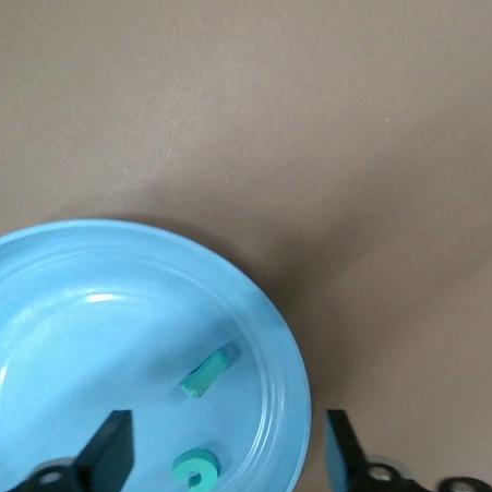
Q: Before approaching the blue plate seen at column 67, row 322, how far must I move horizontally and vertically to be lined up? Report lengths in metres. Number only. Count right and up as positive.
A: [-0.082, 0.031]
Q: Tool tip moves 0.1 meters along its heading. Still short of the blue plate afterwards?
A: No
